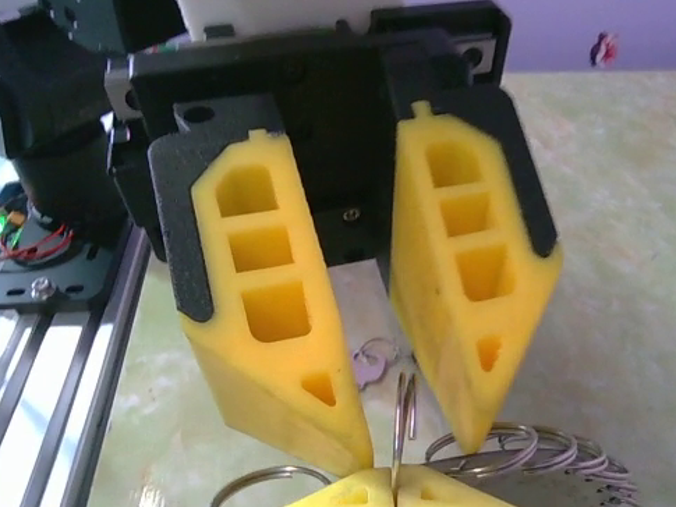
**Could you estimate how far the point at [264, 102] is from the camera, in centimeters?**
It's roughly 11.8 centimeters from the lens.

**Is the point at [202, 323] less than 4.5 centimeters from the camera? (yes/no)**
No.

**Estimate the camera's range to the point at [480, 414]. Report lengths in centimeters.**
The depth is 9.3 centimeters.

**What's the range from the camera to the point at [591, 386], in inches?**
11.6 inches, roughly.

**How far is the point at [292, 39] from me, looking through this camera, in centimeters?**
About 12.7 centimeters.

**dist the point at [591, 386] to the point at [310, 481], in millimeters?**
Roughly 166 millimeters.

